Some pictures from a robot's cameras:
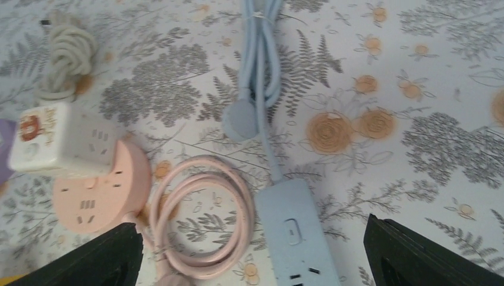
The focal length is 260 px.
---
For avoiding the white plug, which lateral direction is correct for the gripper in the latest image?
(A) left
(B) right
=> (B) right
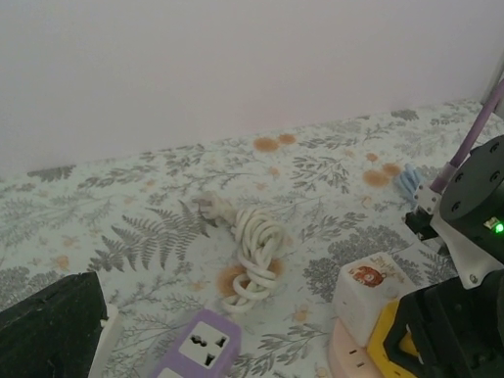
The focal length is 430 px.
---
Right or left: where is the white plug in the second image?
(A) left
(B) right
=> (B) right
